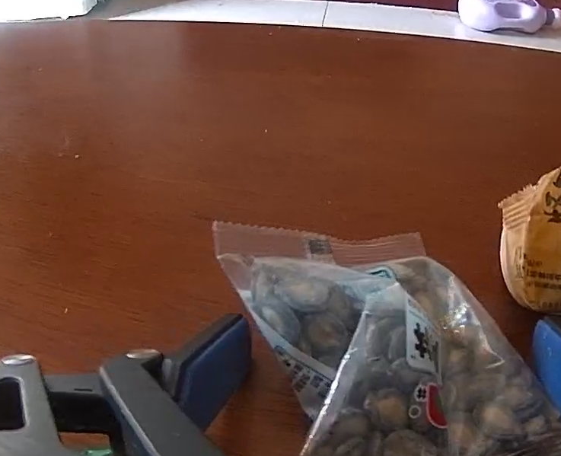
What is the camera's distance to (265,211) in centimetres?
22.3

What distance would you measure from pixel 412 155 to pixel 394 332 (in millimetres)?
143

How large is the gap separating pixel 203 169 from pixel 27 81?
0.160 meters

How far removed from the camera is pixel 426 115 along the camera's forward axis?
0.276m

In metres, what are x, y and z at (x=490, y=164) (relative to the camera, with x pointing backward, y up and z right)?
(-0.243, 0.029, 0.095)

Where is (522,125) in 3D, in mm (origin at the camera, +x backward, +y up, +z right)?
(-268, 52, 123)

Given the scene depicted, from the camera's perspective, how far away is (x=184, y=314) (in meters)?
0.184

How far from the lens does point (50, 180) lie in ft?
0.796

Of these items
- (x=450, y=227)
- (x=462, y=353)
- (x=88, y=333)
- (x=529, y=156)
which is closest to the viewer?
(x=462, y=353)

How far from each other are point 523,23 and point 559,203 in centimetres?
162.8

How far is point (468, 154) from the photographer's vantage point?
0.819 feet

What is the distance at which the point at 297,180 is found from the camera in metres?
0.237

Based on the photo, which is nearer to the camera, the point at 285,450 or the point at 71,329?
the point at 285,450

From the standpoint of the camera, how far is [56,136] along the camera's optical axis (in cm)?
27.0

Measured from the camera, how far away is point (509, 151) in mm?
250

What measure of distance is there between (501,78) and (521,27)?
1.445m

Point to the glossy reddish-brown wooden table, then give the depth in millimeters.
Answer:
(91,142), 264 millimeters

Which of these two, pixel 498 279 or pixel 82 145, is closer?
pixel 498 279
